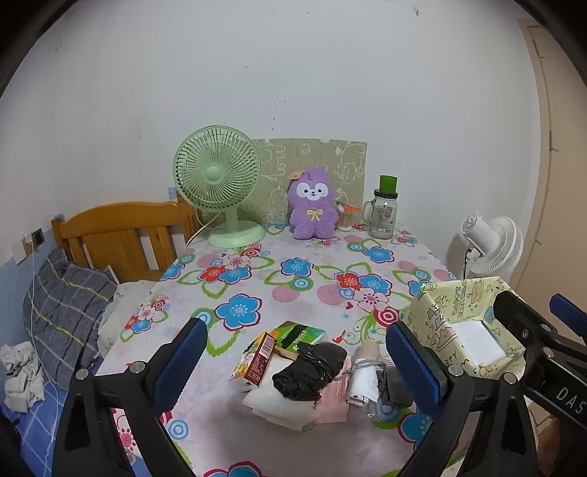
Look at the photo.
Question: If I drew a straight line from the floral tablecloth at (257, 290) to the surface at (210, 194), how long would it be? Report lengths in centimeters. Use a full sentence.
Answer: The surface at (210, 194) lies at a distance from the floral tablecloth at (257, 290) of about 25.3 centimeters.

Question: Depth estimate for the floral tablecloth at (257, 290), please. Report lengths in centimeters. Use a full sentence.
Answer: From the viewpoint of this photo, the floral tablecloth at (257, 290) is 43.6 centimeters away.

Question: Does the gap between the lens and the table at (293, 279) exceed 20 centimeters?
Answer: Yep

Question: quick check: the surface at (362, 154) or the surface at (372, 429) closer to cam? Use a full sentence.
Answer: Of the surface at (362, 154) and the surface at (372, 429), the shallower in depth is the surface at (372, 429).

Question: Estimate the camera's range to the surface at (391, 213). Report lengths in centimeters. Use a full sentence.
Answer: The distance from the camera to the surface at (391, 213) comes out to 61.0 centimeters.

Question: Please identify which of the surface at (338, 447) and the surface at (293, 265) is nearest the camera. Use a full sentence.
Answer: Comparing the surface at (338, 447) with the surface at (293, 265), the nearer to the camera is the surface at (338, 447).

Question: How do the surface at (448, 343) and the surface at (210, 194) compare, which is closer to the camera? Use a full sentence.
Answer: Out of the surface at (448, 343) and the surface at (210, 194), closest to the camera is the surface at (448, 343).

